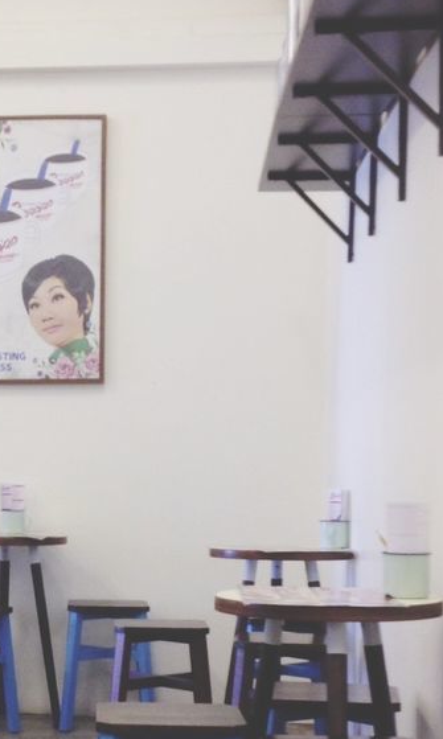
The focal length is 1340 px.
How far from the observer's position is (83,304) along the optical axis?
6058 mm

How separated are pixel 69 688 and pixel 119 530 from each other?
867mm

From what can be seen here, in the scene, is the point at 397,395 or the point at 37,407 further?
the point at 37,407

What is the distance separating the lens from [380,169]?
473cm

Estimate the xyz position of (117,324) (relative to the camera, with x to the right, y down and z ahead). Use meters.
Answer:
(-0.47, -0.20, 6.07)

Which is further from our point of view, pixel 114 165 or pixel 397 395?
pixel 114 165

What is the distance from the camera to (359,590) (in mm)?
3083

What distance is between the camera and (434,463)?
3.35m

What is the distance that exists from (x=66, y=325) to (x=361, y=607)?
361cm

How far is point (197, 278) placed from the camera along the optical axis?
20.0ft

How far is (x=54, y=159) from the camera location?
611 centimetres

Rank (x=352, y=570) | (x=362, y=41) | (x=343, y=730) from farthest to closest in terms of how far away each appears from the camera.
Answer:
(x=352, y=570), (x=362, y=41), (x=343, y=730)

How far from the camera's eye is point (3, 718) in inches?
225

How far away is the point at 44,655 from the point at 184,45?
2.76 m

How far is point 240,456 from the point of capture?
6018 millimetres

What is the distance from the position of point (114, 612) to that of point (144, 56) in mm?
2488

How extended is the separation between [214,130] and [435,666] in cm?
340

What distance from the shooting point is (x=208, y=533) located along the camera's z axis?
600 centimetres

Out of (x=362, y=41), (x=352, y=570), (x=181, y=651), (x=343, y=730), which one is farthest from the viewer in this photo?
(x=181, y=651)

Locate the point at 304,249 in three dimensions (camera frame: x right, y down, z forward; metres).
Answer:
(0.36, -0.53, 6.08)

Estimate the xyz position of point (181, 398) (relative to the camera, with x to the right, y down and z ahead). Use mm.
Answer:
(-179, 132, 6048)

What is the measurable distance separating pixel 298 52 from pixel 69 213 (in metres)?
2.56
